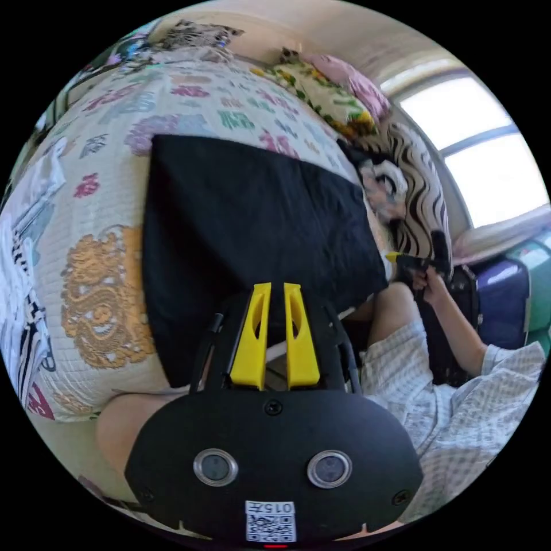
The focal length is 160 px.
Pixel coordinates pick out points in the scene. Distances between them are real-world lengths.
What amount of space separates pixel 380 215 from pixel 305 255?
0.58 metres

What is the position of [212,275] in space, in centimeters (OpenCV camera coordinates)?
(-8.4, -0.7, 19.6)

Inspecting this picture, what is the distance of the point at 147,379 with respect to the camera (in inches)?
5.50

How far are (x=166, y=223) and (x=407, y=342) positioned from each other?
568 millimetres

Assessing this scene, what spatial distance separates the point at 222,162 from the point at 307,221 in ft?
0.64

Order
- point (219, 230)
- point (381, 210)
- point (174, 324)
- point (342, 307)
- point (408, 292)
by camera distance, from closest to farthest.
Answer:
point (174, 324) < point (219, 230) < point (342, 307) < point (408, 292) < point (381, 210)

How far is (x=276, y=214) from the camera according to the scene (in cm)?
26.5

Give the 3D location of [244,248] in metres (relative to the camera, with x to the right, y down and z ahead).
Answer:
(-0.046, -0.047, 0.220)

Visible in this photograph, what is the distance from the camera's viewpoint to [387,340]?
1.220ft

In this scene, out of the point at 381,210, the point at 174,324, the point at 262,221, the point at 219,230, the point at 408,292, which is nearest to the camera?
the point at 174,324

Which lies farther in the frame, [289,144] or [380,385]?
[289,144]

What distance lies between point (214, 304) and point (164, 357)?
92 mm

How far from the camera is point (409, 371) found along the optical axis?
0.853 ft

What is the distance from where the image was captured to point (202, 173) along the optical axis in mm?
193

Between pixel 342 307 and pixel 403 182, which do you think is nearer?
pixel 342 307

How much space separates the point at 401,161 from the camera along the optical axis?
57.9cm

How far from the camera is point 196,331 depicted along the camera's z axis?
0.18 metres

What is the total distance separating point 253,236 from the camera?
23.2 centimetres

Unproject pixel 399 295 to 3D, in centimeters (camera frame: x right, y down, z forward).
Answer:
(42.3, 4.8, 46.7)

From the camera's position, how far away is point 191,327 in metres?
0.17

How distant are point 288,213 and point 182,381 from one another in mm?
312

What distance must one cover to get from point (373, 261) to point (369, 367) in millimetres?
302

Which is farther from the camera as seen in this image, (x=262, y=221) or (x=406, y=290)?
(x=406, y=290)
